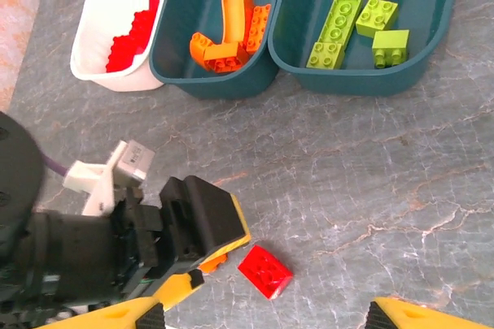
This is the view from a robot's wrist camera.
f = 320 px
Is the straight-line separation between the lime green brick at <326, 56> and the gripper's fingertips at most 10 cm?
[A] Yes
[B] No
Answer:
B
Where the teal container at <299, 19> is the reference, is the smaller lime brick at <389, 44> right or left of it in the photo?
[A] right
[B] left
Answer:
A
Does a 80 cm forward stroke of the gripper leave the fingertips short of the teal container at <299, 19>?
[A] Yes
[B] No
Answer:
B
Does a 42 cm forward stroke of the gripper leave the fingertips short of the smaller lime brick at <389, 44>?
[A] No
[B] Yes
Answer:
A
